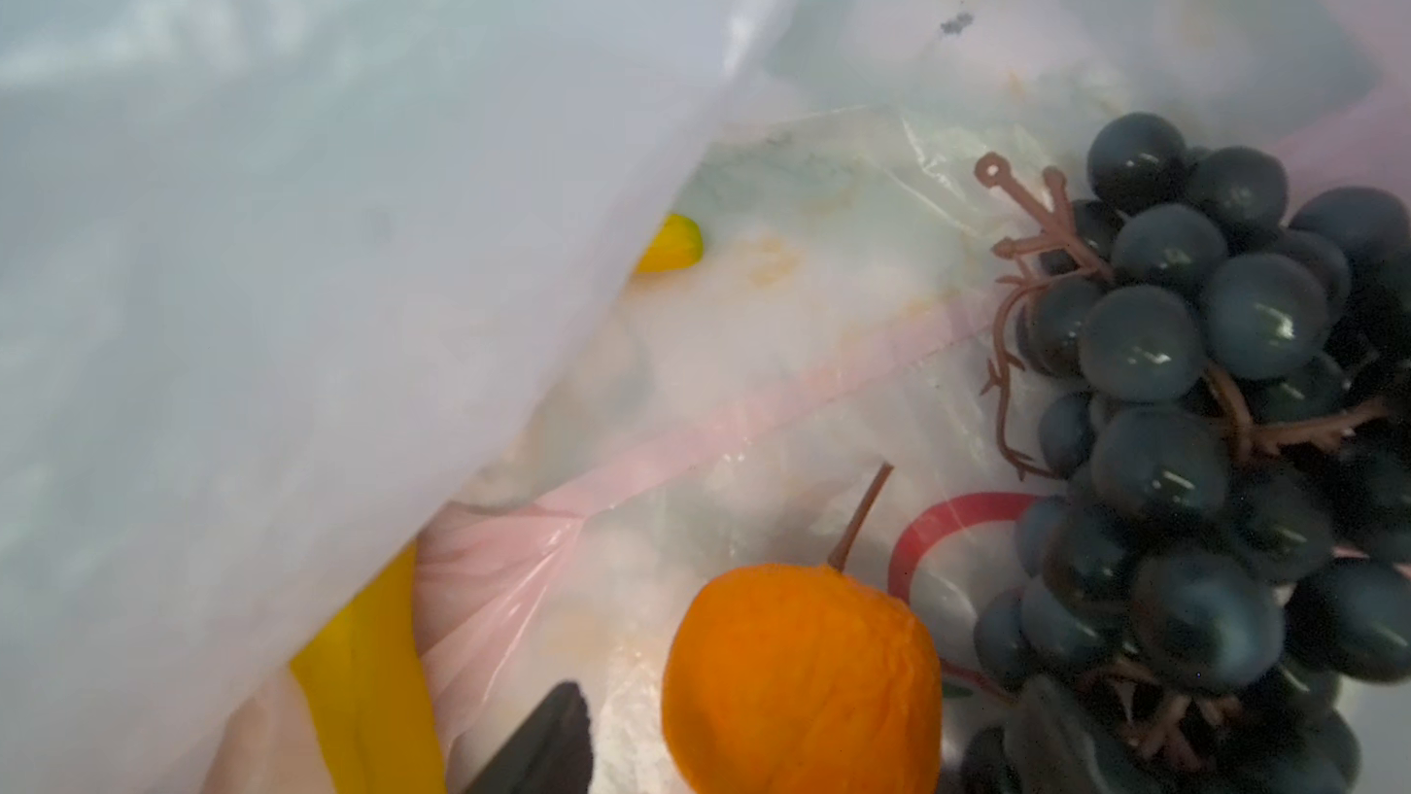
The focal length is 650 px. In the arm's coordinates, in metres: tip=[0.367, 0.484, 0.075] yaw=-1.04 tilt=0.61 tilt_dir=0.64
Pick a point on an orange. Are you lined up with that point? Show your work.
Orange: pixel (802, 726)
Spot straight below the gripper: (794, 694)
Offset right in the image ~ 0.001 m
Offset up in the image ~ -0.004 m
Image right, in the arm's axes = (cos(yaw), sin(yaw)) = (cos(-1.04), sin(-1.04)) = (0.506, -0.862)
Image up, in the arm's axes = (-sin(yaw), cos(yaw)) = (0.862, 0.506)
Move = offset right * image right + offset up * image up = 0.001 * (0.506, -0.862) + (-0.004) * (0.862, 0.506) = (-0.003, -0.003) m
New position = tip + move = (0.367, 0.484) + (-0.003, -0.003) = (0.364, 0.481) m
Distance to move = sqrt((-0.003)**2 + (-0.003)**2) = 0.004 m
Lined up (within 0.02 m)? 0.004 < 0.02, so yes
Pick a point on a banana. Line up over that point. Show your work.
Banana: pixel (365, 707)
Spot straight below the gripper: (794, 694)
Offset right in the image ~ -0.085 m
Offset up in the image ~ -0.010 m
Image right, in the arm's axes = (cos(yaw), sin(yaw)) = (cos(-1.04), sin(-1.04)) = (0.506, -0.862)
Image up, in the arm's axes = (-sin(yaw), cos(yaw)) = (0.862, 0.506)
Move = offset right * image right + offset up * image up = -0.085 * (0.506, -0.862) + (-0.010) * (0.862, 0.506) = (-0.052, 0.068) m
New position = tip + move = (0.367, 0.484) + (-0.052, 0.068) = (0.315, 0.552) m
Distance to move = sqrt((-0.052)**2 + 0.068**2) = 0.086 m
Lined up before the move (within 0.02 m)? 0.086 >= 0.02, so no
